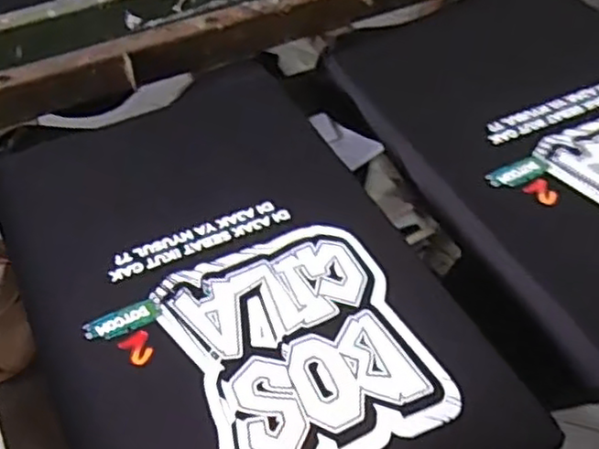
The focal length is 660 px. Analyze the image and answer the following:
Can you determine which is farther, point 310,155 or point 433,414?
point 310,155

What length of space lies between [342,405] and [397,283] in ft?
0.50

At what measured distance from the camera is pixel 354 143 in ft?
4.38

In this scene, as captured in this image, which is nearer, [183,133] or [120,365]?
[120,365]

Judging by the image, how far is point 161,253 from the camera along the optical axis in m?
0.71

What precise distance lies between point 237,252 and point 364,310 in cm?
15.3

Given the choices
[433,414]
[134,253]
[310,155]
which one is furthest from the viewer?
[310,155]

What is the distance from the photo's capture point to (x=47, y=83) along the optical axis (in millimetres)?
868

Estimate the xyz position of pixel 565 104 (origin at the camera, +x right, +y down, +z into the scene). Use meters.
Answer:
(0.334, -0.146, 0.895)

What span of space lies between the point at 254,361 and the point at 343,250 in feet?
0.55

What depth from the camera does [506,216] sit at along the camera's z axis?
77.7 cm

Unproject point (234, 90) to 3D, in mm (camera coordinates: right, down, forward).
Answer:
(-87, -171, 893)

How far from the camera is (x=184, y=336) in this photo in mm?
644

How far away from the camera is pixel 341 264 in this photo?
0.71m

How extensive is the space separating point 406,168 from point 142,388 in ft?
1.38

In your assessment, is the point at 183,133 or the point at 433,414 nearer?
the point at 433,414

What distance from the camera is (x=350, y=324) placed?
65.8 centimetres

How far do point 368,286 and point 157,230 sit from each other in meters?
0.24

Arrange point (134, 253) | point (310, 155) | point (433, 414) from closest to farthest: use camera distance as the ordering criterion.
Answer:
point (433, 414)
point (134, 253)
point (310, 155)

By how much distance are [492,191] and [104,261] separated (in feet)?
1.47

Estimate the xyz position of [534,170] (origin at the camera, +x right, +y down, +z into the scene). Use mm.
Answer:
(272, -58, 813)

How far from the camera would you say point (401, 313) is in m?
0.67

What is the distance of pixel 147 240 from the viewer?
2.381ft
